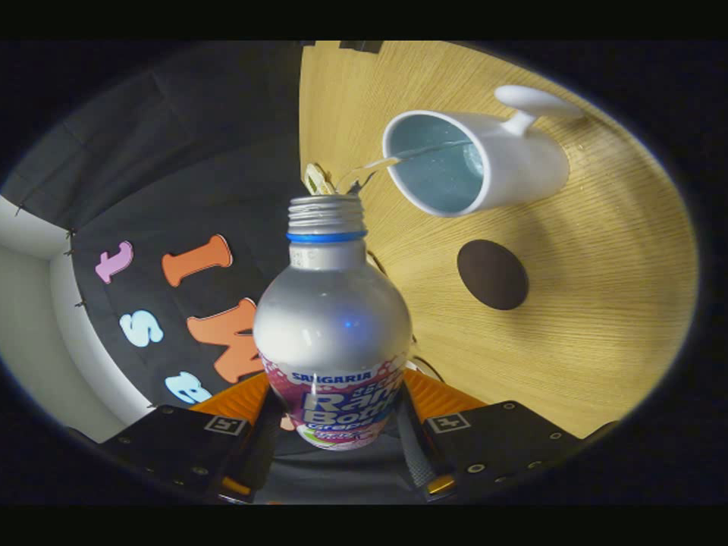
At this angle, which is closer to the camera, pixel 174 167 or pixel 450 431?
pixel 450 431

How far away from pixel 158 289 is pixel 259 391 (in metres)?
0.754

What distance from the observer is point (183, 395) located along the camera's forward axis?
0.610 meters

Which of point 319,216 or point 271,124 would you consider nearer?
point 319,216

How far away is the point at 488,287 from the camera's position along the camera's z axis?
0.638ft

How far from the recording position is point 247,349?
0.671 metres

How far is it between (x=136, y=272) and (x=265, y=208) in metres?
0.501

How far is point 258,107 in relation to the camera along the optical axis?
0.509 metres

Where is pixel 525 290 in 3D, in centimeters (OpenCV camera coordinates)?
(12.1, 1.3, 15.6)

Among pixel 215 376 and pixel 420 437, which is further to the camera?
pixel 215 376

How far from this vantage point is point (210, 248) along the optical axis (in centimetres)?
61.9

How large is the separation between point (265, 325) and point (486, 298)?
18.7 cm

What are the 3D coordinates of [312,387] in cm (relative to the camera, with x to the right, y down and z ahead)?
(-1.8, 4.9, 8.2)

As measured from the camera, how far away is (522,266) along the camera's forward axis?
15.2 centimetres

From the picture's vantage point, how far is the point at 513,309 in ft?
0.570

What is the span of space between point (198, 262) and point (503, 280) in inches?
28.98

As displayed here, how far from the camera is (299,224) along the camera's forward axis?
0.273 feet
